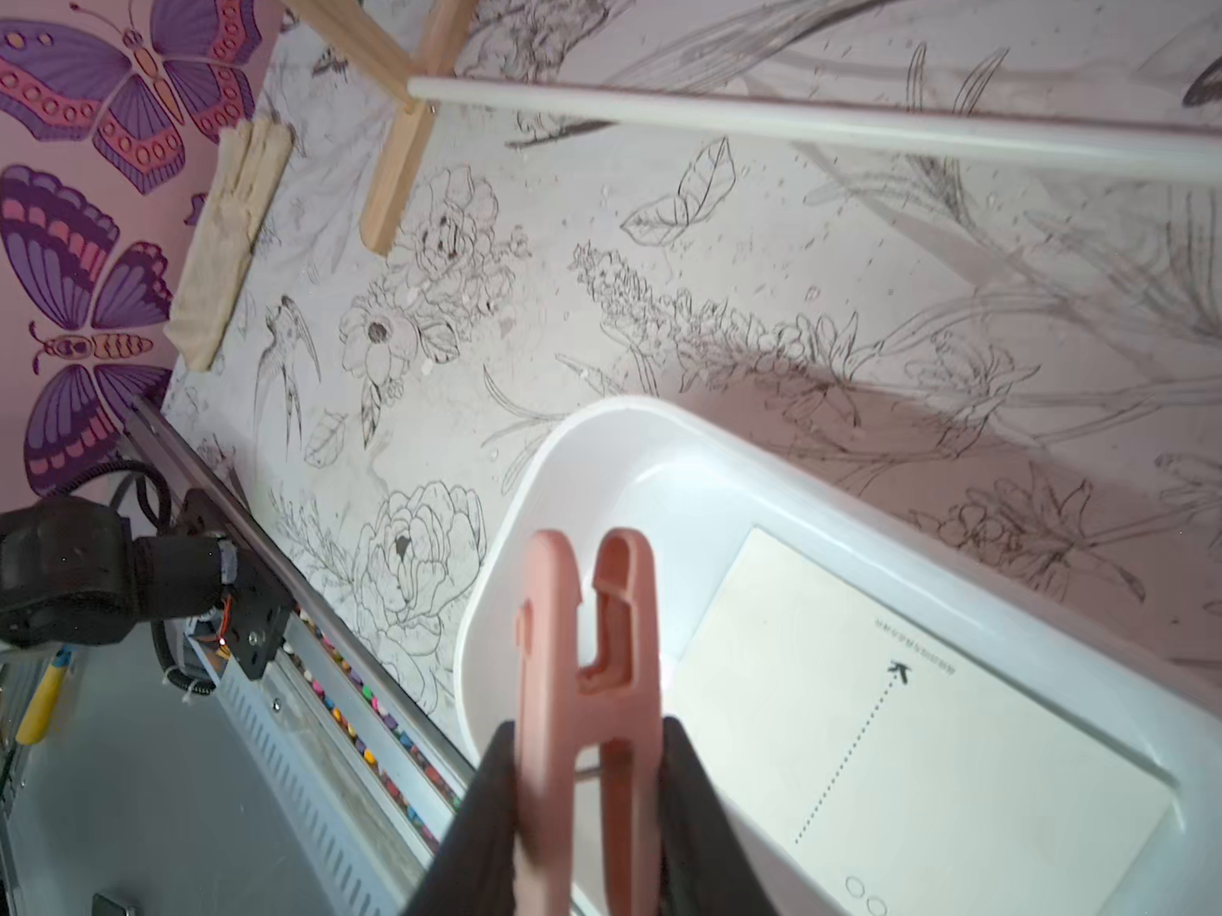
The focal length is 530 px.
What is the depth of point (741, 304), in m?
0.26
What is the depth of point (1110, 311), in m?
0.19
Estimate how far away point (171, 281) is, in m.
0.62
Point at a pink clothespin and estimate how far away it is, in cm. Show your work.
Pixel: (596, 704)
Endpoints: (516, 729), (661, 730)
Size in pixels = sqrt((661 - 516)**2 + (730 - 729)**2) = 145 px
True size ~ 2.2 cm
Depth = focal length * true size / size in pixels = 530 * 2.2 / 145 = 8.0 cm
